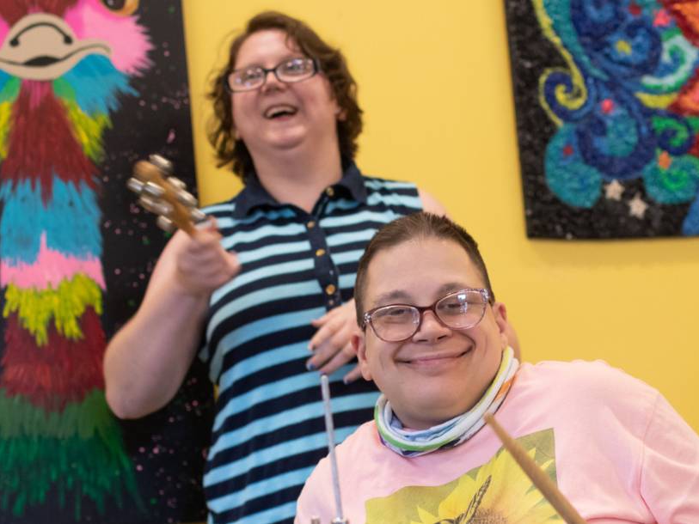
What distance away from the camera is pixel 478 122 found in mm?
2329

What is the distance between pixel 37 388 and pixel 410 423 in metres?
0.83

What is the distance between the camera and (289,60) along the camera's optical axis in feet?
6.90

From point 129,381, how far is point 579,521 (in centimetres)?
115

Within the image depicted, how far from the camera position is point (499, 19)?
92.6 inches

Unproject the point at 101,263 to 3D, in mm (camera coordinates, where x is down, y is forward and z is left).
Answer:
(2, 2199, 362)

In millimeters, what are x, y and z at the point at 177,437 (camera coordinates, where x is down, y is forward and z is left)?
(261, 2208, 253)

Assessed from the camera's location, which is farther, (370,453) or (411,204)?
(411,204)

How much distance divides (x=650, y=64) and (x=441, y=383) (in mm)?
1057

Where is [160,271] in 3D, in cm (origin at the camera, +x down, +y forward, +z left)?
(1, 207, 26)

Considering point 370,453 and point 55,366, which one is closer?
point 370,453

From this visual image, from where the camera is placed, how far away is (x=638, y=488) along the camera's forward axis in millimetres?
1419

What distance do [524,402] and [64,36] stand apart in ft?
3.44

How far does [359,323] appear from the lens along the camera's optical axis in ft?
5.04

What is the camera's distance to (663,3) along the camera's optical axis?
7.73ft

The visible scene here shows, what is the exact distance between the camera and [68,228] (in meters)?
2.19

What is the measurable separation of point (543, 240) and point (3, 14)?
882 millimetres

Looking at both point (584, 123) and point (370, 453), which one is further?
point (584, 123)

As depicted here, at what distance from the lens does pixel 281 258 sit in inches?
80.8

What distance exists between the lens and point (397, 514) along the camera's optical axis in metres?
1.45

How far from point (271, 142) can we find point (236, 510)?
52 cm
